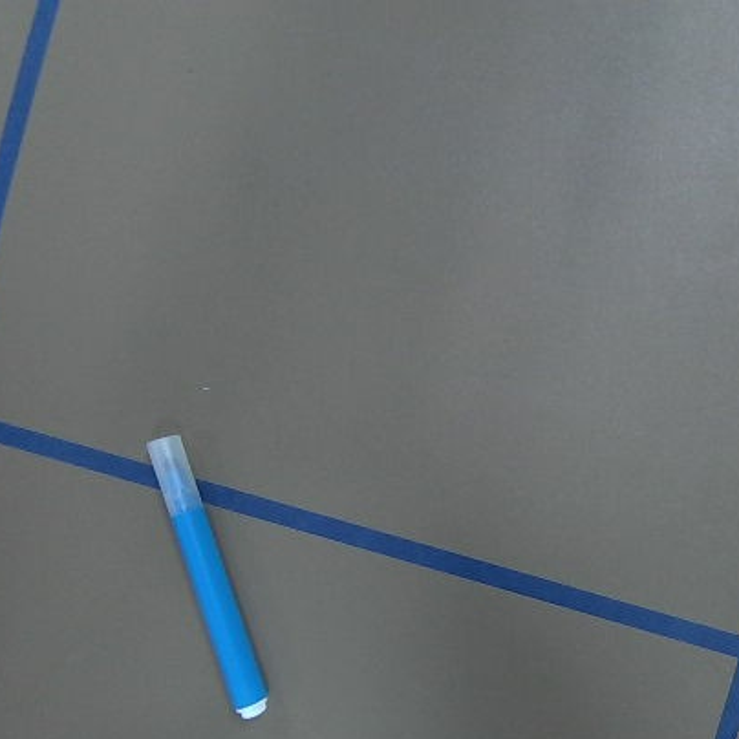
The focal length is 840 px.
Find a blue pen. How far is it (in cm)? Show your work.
Position in the image: (244, 681)
Endpoints: (163, 438), (256, 716)
Size in the image = √((256 − 163)² + (716 − 438)²) = 293 px
Real size ≈ 13.3 cm
Depth = focal length × real size ÷ size in the image = 840 × 13.3 ÷ 293 = 38.1 cm
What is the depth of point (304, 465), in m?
0.39
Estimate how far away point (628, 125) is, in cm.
38.9
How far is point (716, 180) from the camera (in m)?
0.39
